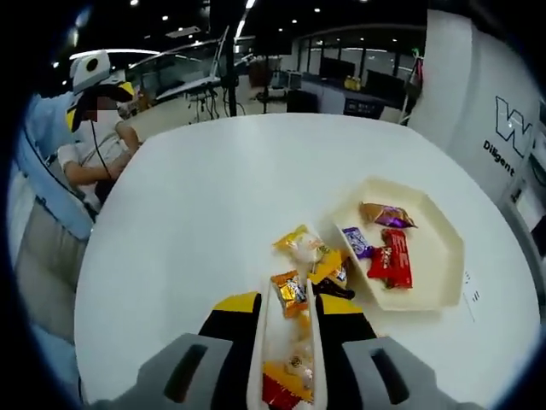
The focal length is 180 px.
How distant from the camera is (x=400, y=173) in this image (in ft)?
1.087

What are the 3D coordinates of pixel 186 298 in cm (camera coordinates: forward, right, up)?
(14.6, -9.7, -8.5)

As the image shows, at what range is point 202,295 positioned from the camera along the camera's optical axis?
0.151m

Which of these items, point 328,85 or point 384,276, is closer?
point 384,276

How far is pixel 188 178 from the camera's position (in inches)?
10.96

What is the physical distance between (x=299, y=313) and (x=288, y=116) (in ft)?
1.851

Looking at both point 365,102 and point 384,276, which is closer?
point 384,276

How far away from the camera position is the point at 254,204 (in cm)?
24.0

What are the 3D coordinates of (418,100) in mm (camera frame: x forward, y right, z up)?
(1458, 1711, 1436)

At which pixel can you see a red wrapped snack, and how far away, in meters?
(395, 258), 0.166 meters

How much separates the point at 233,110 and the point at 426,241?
3.028 feet

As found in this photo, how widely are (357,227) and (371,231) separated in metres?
0.027

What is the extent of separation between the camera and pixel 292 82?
12.249 ft

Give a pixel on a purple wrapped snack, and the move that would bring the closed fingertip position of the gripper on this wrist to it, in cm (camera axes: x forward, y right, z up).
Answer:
[356,241], offset (6.1, 6.9, 2.4)

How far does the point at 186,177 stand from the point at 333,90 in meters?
2.134

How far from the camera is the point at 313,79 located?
2257 millimetres

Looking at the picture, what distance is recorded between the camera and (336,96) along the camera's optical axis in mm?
1713

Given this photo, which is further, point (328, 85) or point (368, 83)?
point (368, 83)

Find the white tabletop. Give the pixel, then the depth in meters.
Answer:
(196, 221), 0.215 meters

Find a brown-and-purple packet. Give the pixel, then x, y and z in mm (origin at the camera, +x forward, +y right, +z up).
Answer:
[386,214], at (205, 133, -2)

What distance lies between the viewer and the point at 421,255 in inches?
7.22

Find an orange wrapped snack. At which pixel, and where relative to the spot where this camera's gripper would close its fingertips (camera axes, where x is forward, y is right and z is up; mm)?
[289,292], offset (25, -6, -16)
